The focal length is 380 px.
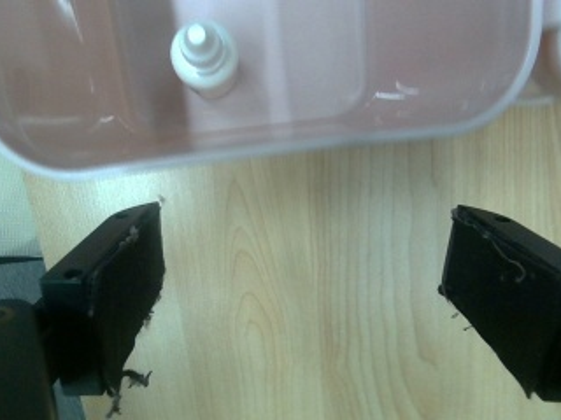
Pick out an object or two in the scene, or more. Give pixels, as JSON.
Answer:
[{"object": "box wall", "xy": [246, 149]}, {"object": "bottle", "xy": [202, 58]}]

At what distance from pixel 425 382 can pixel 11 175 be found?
332 millimetres

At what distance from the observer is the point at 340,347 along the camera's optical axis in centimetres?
26.9

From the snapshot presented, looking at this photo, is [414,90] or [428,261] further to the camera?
[428,261]

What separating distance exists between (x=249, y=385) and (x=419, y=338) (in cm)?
12.6

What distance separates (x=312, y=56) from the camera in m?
0.222

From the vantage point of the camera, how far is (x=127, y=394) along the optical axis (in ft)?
0.854

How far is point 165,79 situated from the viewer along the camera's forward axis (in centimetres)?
21.6

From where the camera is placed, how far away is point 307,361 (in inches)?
10.58

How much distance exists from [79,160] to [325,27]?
0.532 ft

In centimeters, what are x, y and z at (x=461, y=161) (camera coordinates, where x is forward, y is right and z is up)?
(24.7, 11.6, 3.1)

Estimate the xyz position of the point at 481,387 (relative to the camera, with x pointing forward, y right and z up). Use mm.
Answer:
(290, 151, -134)

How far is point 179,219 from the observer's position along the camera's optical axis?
0.237 metres

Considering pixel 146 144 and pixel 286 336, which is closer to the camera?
pixel 146 144

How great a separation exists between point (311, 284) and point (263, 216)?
0.057m

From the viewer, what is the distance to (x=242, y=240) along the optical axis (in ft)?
0.801

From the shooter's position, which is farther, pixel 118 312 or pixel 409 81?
pixel 409 81

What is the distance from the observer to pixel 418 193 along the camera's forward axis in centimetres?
24.9
